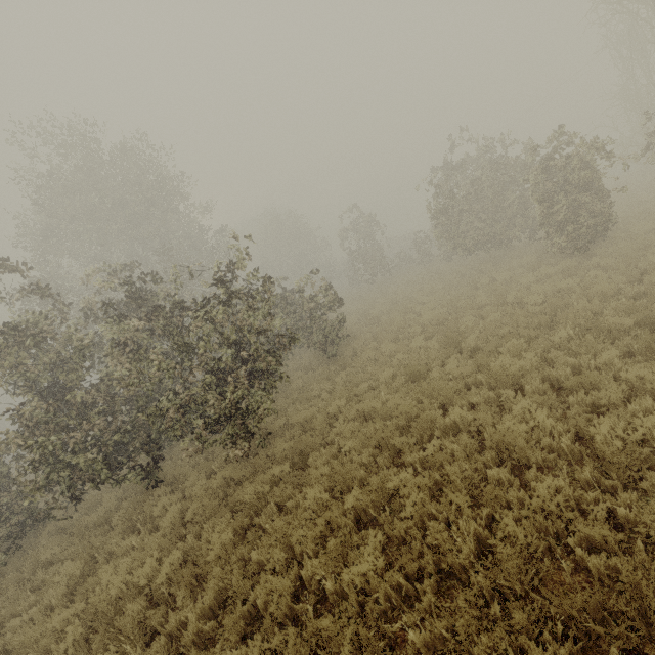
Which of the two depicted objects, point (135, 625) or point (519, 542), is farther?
point (135, 625)

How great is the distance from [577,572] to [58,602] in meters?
9.78

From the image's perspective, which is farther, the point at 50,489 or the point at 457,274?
the point at 457,274

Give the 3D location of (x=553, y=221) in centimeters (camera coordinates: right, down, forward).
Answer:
(915, -429, 1327)

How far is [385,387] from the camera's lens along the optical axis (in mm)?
9391

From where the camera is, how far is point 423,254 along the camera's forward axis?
28328 mm

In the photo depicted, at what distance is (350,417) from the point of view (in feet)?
28.7

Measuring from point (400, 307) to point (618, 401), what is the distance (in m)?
12.1

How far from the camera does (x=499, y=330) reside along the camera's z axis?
10.0m

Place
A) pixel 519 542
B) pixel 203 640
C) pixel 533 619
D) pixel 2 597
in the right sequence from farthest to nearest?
1. pixel 2 597
2. pixel 203 640
3. pixel 519 542
4. pixel 533 619

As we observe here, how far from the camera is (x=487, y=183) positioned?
56.9 ft

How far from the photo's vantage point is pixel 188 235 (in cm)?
2552

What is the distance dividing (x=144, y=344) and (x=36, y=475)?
417cm

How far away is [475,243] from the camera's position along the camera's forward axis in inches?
711

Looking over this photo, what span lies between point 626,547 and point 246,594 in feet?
17.3

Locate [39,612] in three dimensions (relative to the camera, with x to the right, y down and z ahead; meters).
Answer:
(-6.02, 5.96, 6.84)

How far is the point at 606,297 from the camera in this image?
8.86m

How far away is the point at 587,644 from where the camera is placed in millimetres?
3113

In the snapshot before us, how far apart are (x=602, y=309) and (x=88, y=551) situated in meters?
14.1

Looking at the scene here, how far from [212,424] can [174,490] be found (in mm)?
3599

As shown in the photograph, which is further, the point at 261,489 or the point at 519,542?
the point at 261,489

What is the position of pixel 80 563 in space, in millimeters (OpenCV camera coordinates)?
(-5634, 5377, 7465)

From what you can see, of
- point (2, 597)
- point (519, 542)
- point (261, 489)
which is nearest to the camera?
point (519, 542)
